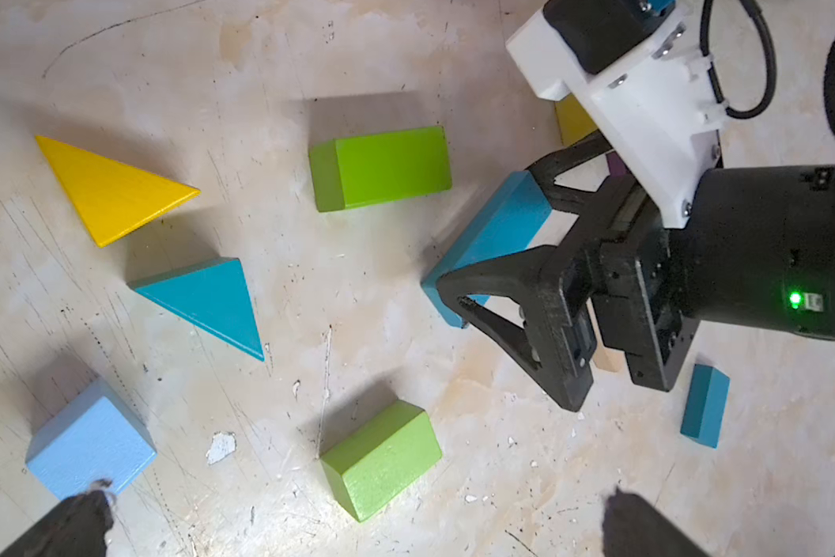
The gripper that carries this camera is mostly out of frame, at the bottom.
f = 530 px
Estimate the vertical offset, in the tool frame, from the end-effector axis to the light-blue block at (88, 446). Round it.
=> Down by 2 in.
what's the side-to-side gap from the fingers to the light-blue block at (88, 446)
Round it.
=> Left by 3 in.
